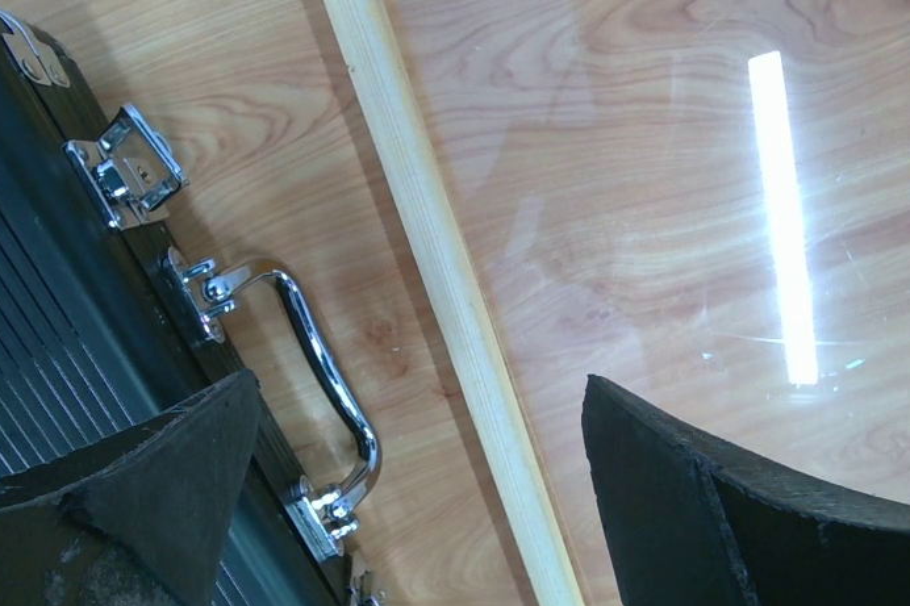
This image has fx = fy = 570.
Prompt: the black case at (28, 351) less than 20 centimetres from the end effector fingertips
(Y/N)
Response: Y.

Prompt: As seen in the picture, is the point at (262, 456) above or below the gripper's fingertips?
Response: Below.

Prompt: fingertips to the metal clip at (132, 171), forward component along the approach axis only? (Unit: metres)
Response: 0.062

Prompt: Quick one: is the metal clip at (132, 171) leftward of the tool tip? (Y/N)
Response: Y.

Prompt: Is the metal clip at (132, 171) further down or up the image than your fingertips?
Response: Up.

